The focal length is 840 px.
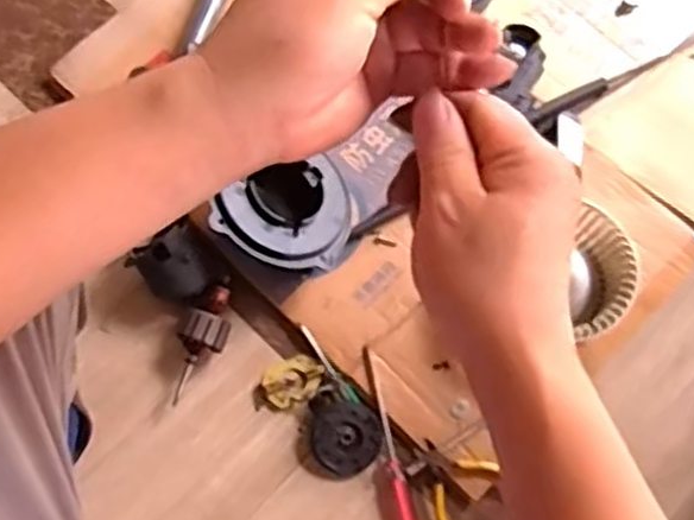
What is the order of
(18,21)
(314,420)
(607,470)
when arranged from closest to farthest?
(607,470)
(314,420)
(18,21)

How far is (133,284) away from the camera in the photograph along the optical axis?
0.828 metres

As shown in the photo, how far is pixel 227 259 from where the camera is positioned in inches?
32.57

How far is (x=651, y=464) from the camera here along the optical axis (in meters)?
0.888

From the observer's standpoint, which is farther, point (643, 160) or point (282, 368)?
point (643, 160)

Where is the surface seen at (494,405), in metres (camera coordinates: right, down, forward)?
(0.059, 0.059, 0.348)

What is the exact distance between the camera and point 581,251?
854mm

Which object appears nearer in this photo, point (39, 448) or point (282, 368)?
point (39, 448)

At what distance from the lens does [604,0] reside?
1.004 meters

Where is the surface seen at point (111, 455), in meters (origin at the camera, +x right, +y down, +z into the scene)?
(-0.231, 0.192, 0.798)

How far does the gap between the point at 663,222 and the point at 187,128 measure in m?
0.701

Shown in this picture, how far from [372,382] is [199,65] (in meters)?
0.558

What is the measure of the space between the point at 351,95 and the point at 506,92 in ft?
1.924

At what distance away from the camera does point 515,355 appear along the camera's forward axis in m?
0.335

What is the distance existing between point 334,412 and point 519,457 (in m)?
0.500

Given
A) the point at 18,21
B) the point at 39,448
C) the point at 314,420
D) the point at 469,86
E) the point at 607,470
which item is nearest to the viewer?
the point at 607,470

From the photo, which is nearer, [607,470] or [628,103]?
[607,470]

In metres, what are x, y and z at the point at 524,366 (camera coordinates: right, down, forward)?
(0.068, 0.042, 0.334)

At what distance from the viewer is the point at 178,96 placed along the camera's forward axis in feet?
1.063

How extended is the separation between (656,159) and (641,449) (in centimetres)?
30.8

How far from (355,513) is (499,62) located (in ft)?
1.838

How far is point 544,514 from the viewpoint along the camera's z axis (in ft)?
1.092

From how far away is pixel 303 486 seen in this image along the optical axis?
2.691 feet
